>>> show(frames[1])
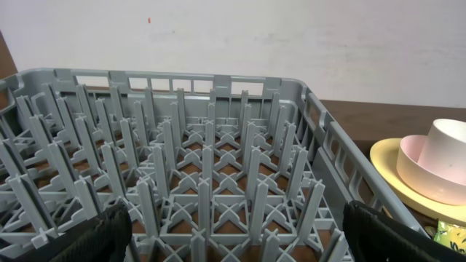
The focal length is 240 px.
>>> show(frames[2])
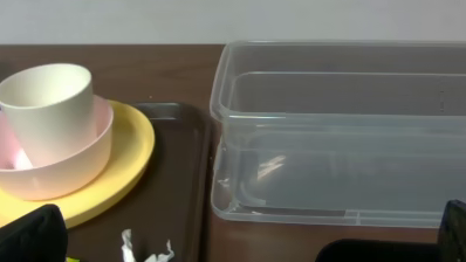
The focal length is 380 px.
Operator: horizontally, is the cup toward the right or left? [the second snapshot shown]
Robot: Left
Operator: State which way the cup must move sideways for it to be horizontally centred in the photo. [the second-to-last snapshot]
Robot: Left
